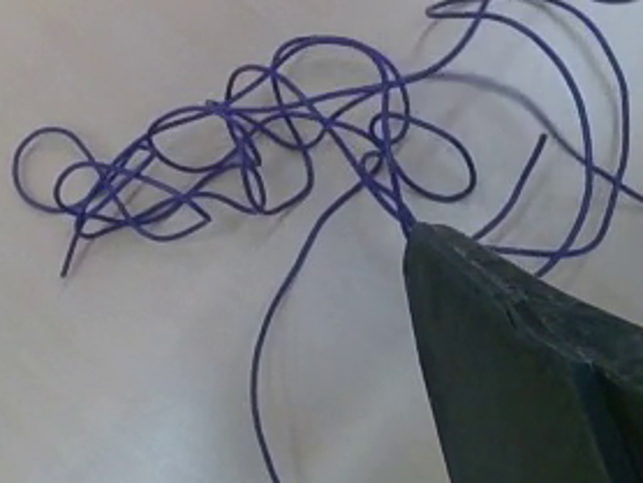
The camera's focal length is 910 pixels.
Depth of the spot at (625, 10) from the viewer in inches? Leave out the unit.
=> 11.7
Measured from the camera, is the spot at (607, 345) farther than the spot at (278, 359)? Reply YES or NO.
=> NO
distance from the spot at (216, 234) to the spot at (137, 266) in inches? Leave out the unit.
=> 1.1
How far away does the spot at (216, 234) sit from the point where this was shot in inches? Leave out the unit.
=> 11.6
